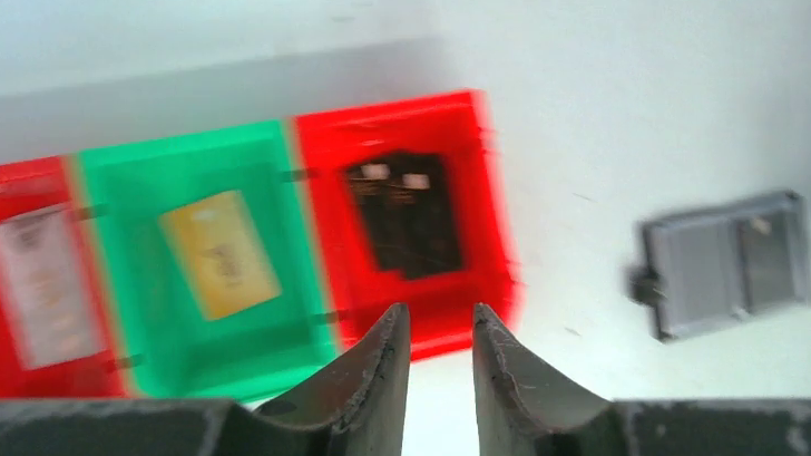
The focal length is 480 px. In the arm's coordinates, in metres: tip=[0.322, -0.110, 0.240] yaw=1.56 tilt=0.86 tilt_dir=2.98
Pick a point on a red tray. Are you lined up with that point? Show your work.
Red tray: pixel (427, 124)
Spot straight below the gripper: (395, 269)
Offset right in the picture ≈ 0.020 m
Offset up in the picture ≈ 0.100 m
Picture right, in the arm's axes = (cos(yaw), sin(yaw)) = (cos(1.56), sin(1.56)) = (0.011, 1.000)
Picture up, in the arm's axes = (-sin(yaw), cos(yaw)) = (-1.000, 0.011)
Move = offset right * picture right + offset up * picture up = 0.020 * (0.011, 1.000) + 0.100 * (-1.000, 0.011) = (-0.100, 0.021) m
Target = tip + move = (0.322, -0.110) + (-0.100, 0.021) = (0.222, -0.089) m
Distance to move = sqrt((-0.100)^2 + 0.021^2) = 0.102 m
Lined up (within 0.02 m)? 0.102 >= 0.02, so no
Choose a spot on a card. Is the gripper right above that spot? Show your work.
Card: pixel (221, 254)
Spot straight below the gripper: (395, 269)
Offset right in the picture ≈ -0.129 m
Offset up in the picture ≈ 0.014 m
Picture right, in the arm's axes = (cos(yaw), sin(yaw)) = (cos(1.56), sin(1.56)) = (0.011, 1.000)
Picture up, in the arm's axes = (-sin(yaw), cos(yaw)) = (-1.000, 0.011)
Move = offset right * picture right + offset up * picture up = -0.129 * (0.011, 1.000) + 0.014 * (-1.000, 0.011) = (-0.015, -0.129) m
Target = tip + move = (0.322, -0.110) + (-0.015, -0.129) = (0.307, -0.239) m
Distance to move = sqrt((-0.015)^2 + (-0.129)^2) = 0.130 m
Lined up (within 0.02 m)? 0.130 >= 0.02, so no
